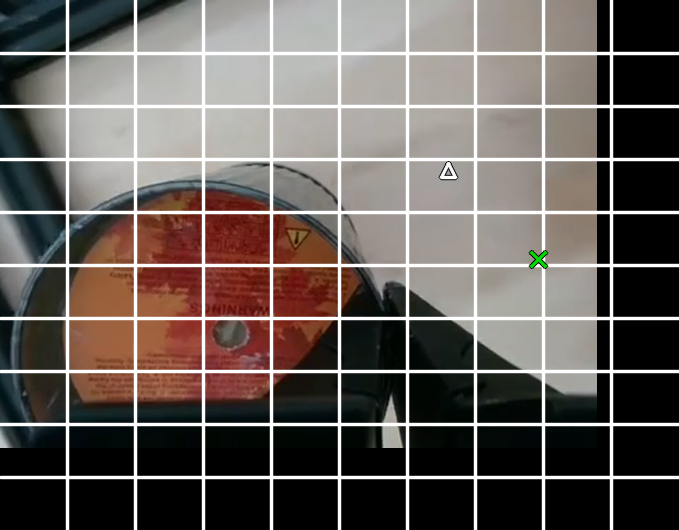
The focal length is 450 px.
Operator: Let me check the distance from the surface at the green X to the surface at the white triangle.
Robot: The 3D distance between the surface at the green X and the surface at the white triangle comes to 3 in.
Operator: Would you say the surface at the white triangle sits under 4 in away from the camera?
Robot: No
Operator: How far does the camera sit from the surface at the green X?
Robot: The camera depth at the surface at the green X is 9 in.
